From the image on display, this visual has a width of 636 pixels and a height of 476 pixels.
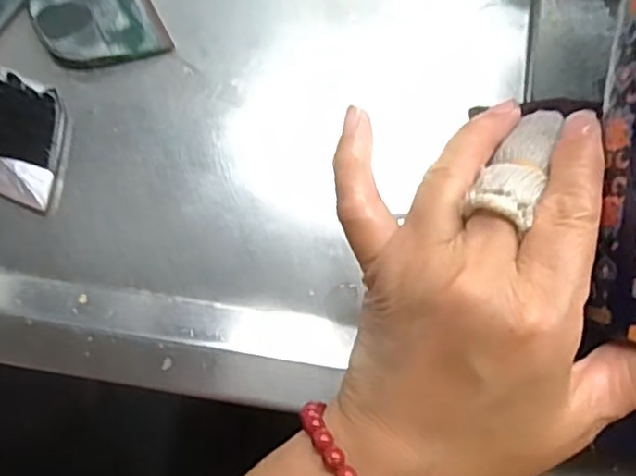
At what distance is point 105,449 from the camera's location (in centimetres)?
84.4

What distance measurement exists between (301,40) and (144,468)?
740mm

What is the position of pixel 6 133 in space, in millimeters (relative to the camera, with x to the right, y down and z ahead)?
(-156, -52, 319)

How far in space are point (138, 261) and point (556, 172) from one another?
0.635ft

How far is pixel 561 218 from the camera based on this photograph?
213 mm

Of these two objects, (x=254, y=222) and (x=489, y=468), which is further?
(x=254, y=222)

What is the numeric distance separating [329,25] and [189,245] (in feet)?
0.443

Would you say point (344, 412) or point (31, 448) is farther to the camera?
point (31, 448)

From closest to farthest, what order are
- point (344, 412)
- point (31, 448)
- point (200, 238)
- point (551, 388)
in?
point (551, 388) < point (344, 412) < point (200, 238) < point (31, 448)

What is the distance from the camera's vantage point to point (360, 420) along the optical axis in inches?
8.97

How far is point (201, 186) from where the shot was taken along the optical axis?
0.322m

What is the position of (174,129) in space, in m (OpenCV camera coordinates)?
(-0.073, -0.054, 0.327)

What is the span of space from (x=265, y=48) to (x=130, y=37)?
0.069 m

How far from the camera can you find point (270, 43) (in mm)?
338

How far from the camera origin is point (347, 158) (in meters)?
0.236

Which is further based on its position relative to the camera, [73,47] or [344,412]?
[73,47]

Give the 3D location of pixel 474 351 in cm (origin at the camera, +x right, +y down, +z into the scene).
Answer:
(4.8, 3.5, 20.2)

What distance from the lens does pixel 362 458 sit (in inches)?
8.75

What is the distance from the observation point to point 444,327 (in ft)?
0.681

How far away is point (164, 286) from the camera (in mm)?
311

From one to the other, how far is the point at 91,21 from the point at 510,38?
213 mm

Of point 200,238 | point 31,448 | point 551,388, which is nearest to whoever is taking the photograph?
point 551,388

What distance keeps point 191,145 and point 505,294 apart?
18.5cm
